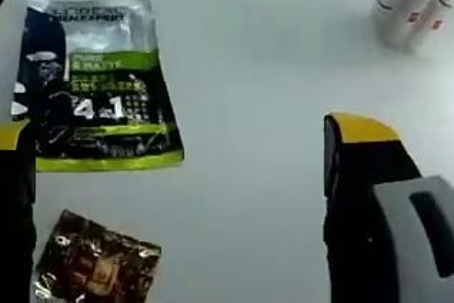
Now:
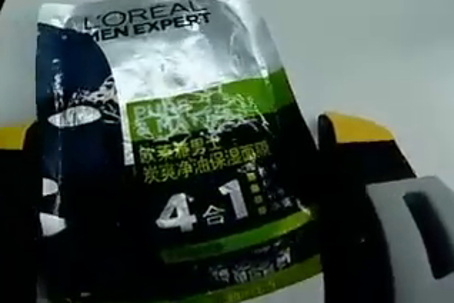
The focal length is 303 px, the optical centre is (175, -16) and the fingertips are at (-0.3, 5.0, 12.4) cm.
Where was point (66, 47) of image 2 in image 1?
[42, 22]
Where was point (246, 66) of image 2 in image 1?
[137, 45]
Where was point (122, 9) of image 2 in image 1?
[76, 7]
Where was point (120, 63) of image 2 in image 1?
[70, 33]
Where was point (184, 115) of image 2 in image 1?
[99, 62]
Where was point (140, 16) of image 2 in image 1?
[86, 11]
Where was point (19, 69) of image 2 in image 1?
[13, 30]
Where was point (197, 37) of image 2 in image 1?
[115, 27]
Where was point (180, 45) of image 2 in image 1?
[105, 29]
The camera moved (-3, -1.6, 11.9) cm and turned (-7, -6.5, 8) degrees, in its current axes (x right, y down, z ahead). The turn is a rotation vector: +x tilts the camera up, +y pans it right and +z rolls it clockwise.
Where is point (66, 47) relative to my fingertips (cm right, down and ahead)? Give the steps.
In image 1: (42, 22)
Lens distortion: large, but it has little effect on this depth
Corrected for the turn = (42, 22) rotated by (7, 6.5, -8) degrees = (86, -1)
Parallax in y = -1 - 47 = -48 px
Pixels from centre = -1 - (-16) = 15 px
Depth = (focal length * move down - pixels from centre * move ahead) / parallax = (303 * (-1.6) - 15 * 11.9) / (-48) = (-484.8 - 178.5) / (-48) = -663.3 / (-48) = 13.8 cm
Right of the camera: about -5.3 cm
Down from the camera: about 3.1 cm
Offset = (right, down, depth) - fingertips = (-5.3, 3.1, 13.8) - (-0.3, 5.0, 12.4) = (-5.0, -1.9, 1.4) cm
If I closed now, would that point be between the fingertips? no
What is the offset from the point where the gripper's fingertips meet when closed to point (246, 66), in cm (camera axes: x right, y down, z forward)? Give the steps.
In image 1: (137, 45)
Lens distortion: small
Corrected for the turn = (137, 45) rotated by (7, 6.5, -8) degrees = (178, 9)
Parallax in x = 178 - 246 = -68 px
Pixels from centre = 178 - 175 = 3 px
Depth = (focal length * move right - pixels from centre * move ahead) / parallax = (303 * (-3) - 3 * 11.9) / (-68) = (-909 - 35.7) / (-68) = -944.7 / (-68) = 13.9 cm
Right of the camera: about 3.4 cm
Down from the camera: about 3.9 cm
Offset = (right, down, depth) - fingertips = (3.4, 3.9, 13.9) - (-0.3, 5.0, 12.4) = (3.7, -1.1, 1.5) cm
If I closed now, would that point be between the fingertips? maybe
